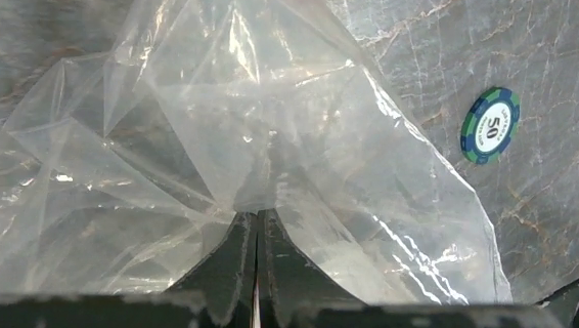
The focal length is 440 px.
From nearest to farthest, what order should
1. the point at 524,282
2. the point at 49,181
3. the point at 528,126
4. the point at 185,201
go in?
1. the point at 49,181
2. the point at 185,201
3. the point at 528,126
4. the point at 524,282

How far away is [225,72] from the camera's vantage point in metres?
0.151

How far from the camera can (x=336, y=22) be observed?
0.530ft

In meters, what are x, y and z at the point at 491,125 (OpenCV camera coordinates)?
(0.101, -0.019, 0.228)

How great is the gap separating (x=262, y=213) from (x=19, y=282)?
85 mm

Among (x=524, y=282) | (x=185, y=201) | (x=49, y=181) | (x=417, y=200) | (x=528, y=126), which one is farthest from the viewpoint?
(x=524, y=282)

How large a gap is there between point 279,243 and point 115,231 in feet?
0.244

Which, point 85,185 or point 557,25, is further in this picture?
point 557,25

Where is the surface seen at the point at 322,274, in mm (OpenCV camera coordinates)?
(7, 22, 91)

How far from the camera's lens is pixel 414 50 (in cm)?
18.7

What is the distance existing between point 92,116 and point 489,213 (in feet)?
0.735

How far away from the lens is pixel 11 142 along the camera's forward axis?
12.1 cm

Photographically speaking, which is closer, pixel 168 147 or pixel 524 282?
pixel 168 147

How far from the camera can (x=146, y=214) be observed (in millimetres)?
156

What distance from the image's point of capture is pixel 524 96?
0.239m

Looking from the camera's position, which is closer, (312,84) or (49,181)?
(49,181)

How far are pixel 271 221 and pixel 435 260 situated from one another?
0.155 meters

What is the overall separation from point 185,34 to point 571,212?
11.90 inches

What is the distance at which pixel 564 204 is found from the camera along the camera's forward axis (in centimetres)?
30.8

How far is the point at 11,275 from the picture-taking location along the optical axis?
13.8 centimetres

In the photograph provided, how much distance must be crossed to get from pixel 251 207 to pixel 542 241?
239mm

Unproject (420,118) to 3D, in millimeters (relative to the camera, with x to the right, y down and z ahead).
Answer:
(59, -21, 204)

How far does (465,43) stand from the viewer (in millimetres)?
201
